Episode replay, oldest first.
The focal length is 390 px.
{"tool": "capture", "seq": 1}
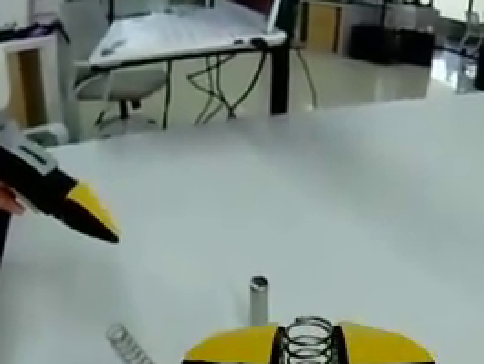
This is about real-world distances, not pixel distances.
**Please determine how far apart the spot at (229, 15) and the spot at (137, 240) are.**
18.4 inches

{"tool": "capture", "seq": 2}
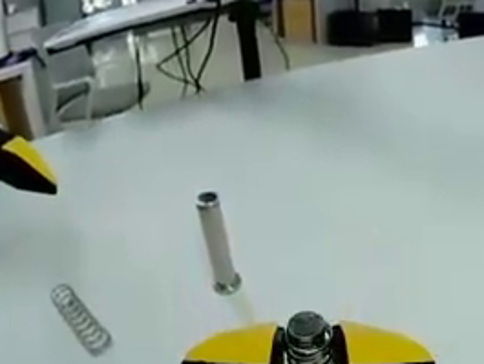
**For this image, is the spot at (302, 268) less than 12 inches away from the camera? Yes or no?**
yes

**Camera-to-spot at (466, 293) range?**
6.8 inches

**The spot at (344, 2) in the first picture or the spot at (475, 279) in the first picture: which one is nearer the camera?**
the spot at (475, 279) in the first picture

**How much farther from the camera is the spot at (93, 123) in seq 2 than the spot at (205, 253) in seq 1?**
7.9 inches

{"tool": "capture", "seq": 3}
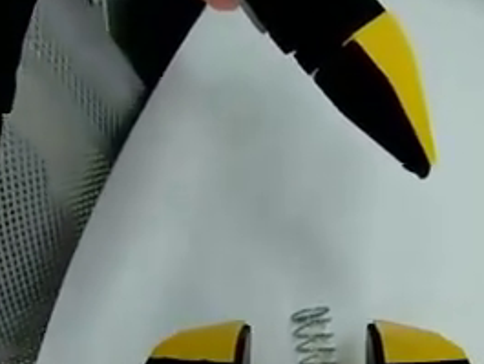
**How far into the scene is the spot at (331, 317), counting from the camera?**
5.8 inches

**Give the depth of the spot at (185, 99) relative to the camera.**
8.2 inches

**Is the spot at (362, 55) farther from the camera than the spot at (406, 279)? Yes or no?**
no

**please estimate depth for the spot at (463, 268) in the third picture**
6.1 inches

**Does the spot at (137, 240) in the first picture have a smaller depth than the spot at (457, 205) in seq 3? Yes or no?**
no

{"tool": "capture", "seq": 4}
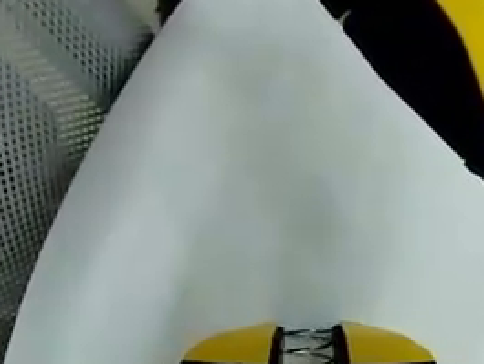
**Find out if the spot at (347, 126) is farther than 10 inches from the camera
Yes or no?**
no

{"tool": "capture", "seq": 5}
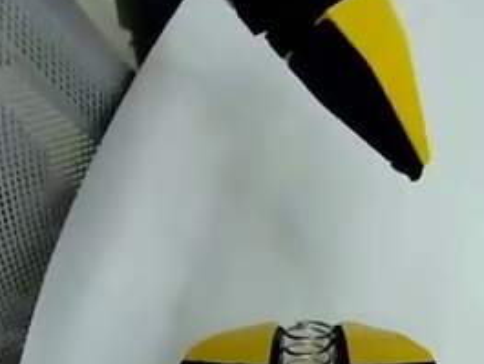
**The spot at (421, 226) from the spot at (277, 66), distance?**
4.2 inches

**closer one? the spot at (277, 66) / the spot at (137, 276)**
the spot at (137, 276)

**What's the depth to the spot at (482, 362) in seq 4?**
4.3 inches

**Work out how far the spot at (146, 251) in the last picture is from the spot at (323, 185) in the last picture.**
3.2 inches

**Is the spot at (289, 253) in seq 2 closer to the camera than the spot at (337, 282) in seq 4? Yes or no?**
no

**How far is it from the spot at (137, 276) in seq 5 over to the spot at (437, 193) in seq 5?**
5.3 inches

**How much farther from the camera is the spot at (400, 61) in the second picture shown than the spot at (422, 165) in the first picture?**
6.3 inches

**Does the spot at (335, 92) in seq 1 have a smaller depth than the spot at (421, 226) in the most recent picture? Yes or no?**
no

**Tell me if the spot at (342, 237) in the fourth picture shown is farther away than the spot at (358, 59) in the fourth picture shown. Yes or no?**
no

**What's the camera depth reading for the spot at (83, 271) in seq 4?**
5.3 inches

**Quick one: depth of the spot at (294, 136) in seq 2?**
15.5 inches

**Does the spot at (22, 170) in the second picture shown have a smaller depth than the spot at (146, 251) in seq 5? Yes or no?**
no

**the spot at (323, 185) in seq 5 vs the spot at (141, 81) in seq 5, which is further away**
the spot at (141, 81) in seq 5

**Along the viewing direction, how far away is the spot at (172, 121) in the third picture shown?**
7.9 inches

